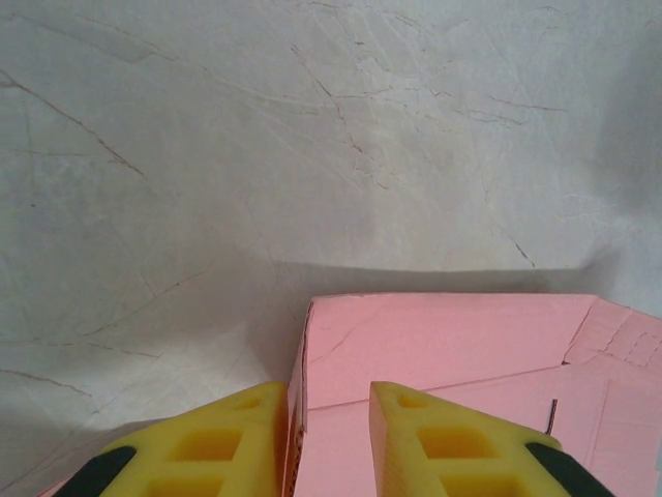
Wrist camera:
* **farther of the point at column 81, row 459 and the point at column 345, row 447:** the point at column 345, row 447
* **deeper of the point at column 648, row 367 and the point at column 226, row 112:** the point at column 648, row 367
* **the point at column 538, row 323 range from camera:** 0.175 meters
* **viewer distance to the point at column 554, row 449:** 0.061 meters
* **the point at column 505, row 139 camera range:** 0.154 meters
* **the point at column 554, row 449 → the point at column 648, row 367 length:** 0.166 meters
